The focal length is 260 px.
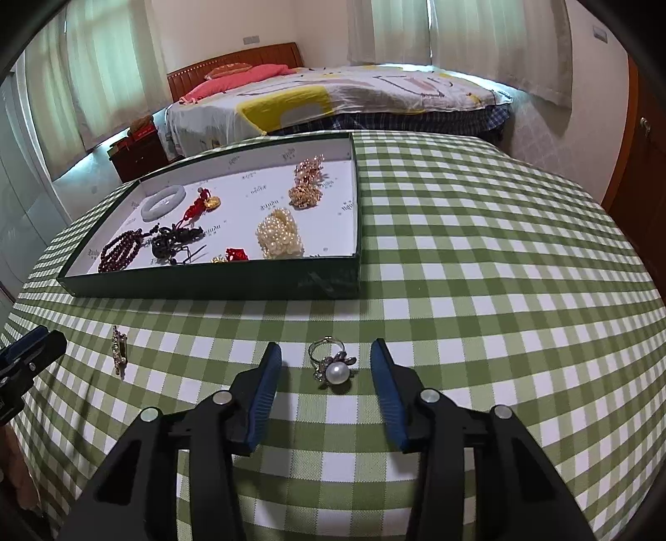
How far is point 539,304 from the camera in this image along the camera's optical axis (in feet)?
0.42

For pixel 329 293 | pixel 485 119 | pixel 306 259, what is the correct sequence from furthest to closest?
pixel 485 119 > pixel 329 293 > pixel 306 259

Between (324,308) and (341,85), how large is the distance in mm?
601

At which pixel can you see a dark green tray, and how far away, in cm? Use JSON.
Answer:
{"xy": [208, 287], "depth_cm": 15.2}

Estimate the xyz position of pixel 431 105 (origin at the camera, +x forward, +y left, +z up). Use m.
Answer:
(0.637, -0.359, 0.605)

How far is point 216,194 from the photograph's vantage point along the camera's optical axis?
26.4 centimetres

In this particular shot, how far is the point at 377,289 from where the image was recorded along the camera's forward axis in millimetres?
154

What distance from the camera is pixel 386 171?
0.832 ft

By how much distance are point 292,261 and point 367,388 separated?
0.07 m

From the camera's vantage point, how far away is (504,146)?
3.489 ft

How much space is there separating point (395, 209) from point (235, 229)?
0.457ft

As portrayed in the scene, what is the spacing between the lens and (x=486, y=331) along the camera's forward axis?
124 mm

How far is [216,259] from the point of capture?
18.8 cm

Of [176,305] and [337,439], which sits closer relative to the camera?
[337,439]

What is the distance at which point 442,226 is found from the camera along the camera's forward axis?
0.608ft

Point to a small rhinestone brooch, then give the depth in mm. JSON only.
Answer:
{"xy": [120, 352], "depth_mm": 136}

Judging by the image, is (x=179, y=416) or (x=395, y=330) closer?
(x=179, y=416)

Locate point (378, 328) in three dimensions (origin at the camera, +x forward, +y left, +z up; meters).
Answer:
(0.136, -0.030, -0.023)

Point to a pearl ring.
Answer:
(333, 364)

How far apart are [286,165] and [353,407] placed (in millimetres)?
276
